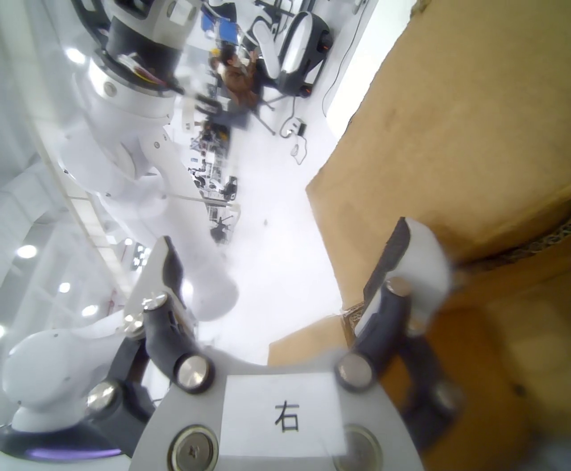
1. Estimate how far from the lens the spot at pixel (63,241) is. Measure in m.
5.20 metres.
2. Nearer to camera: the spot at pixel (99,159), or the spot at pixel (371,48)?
The spot at pixel (99,159).
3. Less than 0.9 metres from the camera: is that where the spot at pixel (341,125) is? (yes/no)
Yes.
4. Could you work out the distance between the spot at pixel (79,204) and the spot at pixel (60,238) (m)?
0.98 metres.
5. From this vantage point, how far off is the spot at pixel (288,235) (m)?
2.54 metres.
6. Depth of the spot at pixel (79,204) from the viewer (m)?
5.31 metres.
